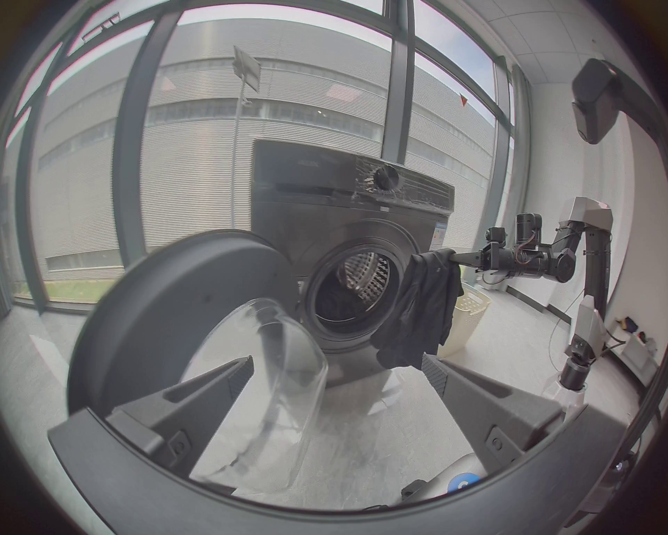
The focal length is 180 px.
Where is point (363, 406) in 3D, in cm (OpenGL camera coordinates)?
(12.3, -57.1, -62.3)

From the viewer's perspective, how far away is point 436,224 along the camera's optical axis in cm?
51.6

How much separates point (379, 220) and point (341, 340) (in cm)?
39.6

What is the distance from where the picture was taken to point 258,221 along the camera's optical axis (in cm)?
34.5

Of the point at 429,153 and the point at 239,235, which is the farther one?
the point at 429,153

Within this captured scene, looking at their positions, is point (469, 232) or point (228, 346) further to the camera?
point (469, 232)

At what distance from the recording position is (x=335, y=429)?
0.524 meters

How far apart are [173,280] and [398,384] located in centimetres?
92.4

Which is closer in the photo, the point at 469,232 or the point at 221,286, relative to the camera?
the point at 221,286

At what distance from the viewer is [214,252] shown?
14.7cm

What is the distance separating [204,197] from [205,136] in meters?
0.326

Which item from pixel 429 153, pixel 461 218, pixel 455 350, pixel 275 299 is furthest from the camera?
pixel 461 218

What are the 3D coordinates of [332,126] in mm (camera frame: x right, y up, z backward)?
(-8, 777, -849)

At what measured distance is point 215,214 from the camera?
0.809m

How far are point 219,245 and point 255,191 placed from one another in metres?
0.208

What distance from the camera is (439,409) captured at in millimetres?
592

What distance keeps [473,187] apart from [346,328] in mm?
1845

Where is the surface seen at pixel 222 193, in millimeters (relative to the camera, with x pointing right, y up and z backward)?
(-563, 373, -787)

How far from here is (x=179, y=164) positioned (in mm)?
678

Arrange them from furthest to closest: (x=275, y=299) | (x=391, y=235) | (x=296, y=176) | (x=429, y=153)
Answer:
(x=429, y=153) > (x=391, y=235) > (x=296, y=176) > (x=275, y=299)

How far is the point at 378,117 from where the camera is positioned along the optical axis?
2.981 ft

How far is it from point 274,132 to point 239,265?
0.929m

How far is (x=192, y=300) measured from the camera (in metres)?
0.123
